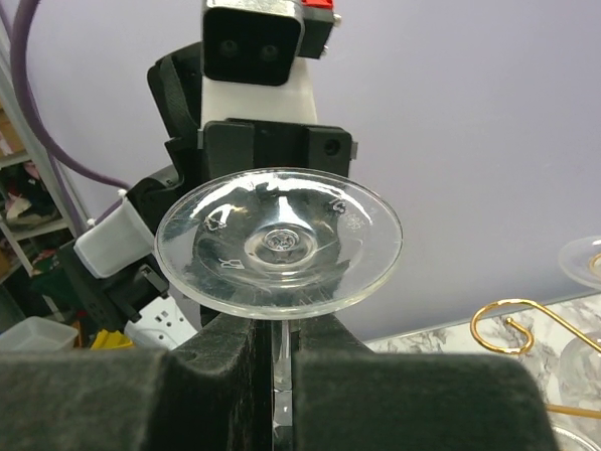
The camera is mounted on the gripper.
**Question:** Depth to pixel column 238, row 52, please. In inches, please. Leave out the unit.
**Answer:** 6.9

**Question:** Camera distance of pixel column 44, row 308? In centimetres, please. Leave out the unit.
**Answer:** 262.0

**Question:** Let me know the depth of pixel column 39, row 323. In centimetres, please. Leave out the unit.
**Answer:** 236.7

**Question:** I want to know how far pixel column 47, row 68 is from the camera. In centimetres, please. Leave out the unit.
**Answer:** 58.3

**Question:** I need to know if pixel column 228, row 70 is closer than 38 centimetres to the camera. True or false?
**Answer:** True

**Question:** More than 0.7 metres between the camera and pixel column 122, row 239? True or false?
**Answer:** False

